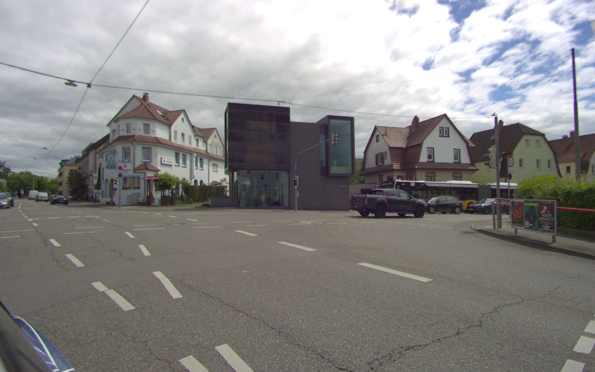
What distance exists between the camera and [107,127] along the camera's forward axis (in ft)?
136

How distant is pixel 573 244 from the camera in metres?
8.58

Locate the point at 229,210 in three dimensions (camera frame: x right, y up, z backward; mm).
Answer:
(-6706, -2323, -31661)

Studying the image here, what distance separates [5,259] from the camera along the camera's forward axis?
22.2ft

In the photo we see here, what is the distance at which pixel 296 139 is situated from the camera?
32.5 metres

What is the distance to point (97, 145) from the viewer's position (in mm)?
59962

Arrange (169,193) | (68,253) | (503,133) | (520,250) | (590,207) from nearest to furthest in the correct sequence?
(68,253) → (520,250) → (590,207) → (169,193) → (503,133)

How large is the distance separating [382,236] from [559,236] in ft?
15.8

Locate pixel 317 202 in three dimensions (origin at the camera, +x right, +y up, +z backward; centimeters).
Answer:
(210, -168, -3292)

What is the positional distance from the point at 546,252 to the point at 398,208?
11955 millimetres

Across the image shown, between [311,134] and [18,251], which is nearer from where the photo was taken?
[18,251]

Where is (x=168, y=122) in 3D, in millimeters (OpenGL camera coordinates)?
(-17299, 8257, -42793)

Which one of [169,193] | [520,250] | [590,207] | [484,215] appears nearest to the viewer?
[520,250]

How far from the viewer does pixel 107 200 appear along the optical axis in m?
41.3

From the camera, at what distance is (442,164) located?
3717cm

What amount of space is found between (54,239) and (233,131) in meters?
21.8

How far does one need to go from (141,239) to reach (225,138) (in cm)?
2449

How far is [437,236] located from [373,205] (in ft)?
27.5

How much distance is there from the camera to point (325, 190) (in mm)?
33239

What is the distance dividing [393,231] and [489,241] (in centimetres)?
348

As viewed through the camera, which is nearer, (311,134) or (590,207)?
(590,207)

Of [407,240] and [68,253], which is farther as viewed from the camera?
[407,240]

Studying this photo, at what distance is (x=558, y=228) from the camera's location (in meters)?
8.58
